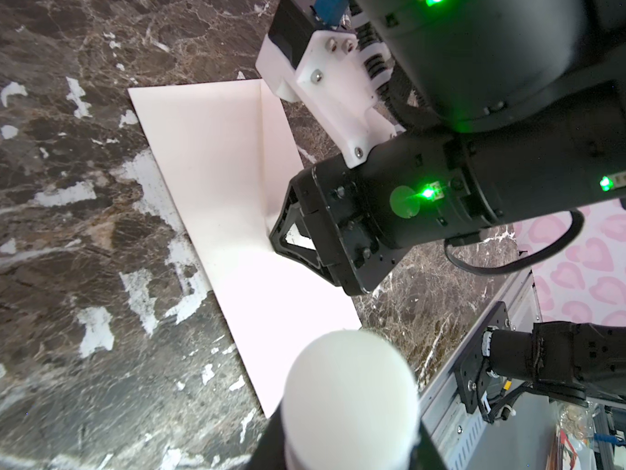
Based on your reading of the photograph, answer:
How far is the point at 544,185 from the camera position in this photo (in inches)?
4.05

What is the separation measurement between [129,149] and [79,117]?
2.6 centimetres

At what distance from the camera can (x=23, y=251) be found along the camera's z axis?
161 millimetres

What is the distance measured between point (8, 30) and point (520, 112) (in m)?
0.231

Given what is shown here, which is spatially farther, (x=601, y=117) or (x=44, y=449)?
(x=44, y=449)

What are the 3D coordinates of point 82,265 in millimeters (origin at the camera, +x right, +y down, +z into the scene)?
(-118, 14, 174)

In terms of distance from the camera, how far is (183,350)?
200mm

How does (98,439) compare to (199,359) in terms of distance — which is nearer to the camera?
(98,439)

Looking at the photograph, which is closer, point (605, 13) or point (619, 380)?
point (605, 13)

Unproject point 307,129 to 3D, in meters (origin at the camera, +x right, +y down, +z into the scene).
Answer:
(-0.004, -0.089, 0.274)

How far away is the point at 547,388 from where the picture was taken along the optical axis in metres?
0.361

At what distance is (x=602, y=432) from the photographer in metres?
0.895

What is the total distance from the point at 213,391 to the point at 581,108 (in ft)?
0.758

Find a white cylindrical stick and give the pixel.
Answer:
(351, 389)

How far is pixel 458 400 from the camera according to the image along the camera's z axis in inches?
15.80

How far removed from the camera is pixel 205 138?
0.217 meters

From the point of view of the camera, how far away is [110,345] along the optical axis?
17.9 cm

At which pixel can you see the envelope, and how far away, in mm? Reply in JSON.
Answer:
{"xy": [210, 161], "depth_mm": 218}

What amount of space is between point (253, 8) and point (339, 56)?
14.5 centimetres
